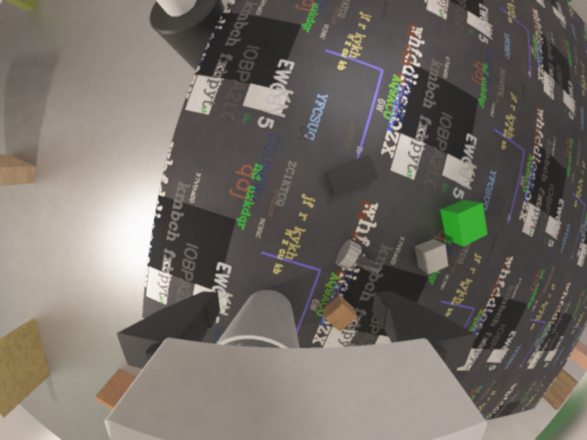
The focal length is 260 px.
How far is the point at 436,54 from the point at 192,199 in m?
0.333

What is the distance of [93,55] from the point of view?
98.1 cm

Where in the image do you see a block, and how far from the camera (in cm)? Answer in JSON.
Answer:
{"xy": [339, 313], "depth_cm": 25.4}

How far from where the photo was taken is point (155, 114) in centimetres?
104.6

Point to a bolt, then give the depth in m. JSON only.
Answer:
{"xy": [352, 256], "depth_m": 0.240}

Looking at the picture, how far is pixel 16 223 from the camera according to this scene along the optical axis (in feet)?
3.774

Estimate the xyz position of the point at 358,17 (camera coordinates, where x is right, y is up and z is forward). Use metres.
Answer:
(0.075, 0.234, 0.227)

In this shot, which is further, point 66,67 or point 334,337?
point 66,67

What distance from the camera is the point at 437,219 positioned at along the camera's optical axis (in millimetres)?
262

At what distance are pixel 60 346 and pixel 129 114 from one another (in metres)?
1.933

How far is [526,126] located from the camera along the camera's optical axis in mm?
239

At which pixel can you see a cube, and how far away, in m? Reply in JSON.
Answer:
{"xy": [431, 256], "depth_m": 0.242}

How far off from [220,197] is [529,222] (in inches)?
16.40

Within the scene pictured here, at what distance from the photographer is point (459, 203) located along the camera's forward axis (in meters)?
0.254

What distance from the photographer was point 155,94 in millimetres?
1030

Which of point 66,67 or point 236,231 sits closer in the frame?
point 236,231

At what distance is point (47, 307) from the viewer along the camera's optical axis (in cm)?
124.7

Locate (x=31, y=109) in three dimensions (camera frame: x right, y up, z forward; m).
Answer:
(-1.864, 0.787, 1.021)

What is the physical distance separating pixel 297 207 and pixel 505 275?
31.1cm

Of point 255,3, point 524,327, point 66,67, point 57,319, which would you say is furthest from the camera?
point 57,319
